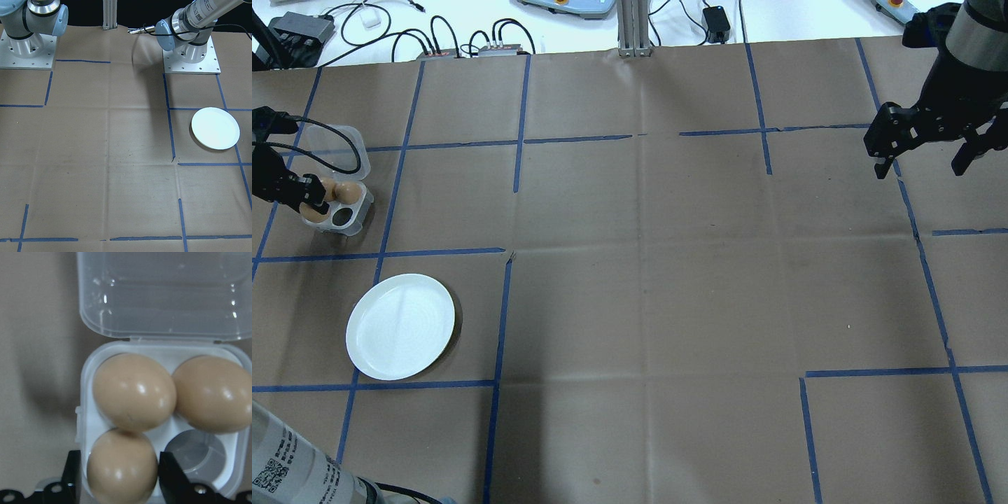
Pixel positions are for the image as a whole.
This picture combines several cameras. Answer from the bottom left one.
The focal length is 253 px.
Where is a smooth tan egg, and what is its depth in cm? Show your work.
Position in the image: (121, 477)
Endpoints: (87, 465), (156, 478)
Apparent size = √((156 - 87)² + (478 - 465)²) = 70 px
Actual size ≈ 3.9 cm
Depth = focal length · actual size / apparent size = 253 · 3.9 / 70 = 14.1 cm
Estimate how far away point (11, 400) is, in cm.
18.5
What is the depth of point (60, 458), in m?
0.194
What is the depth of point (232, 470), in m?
0.158
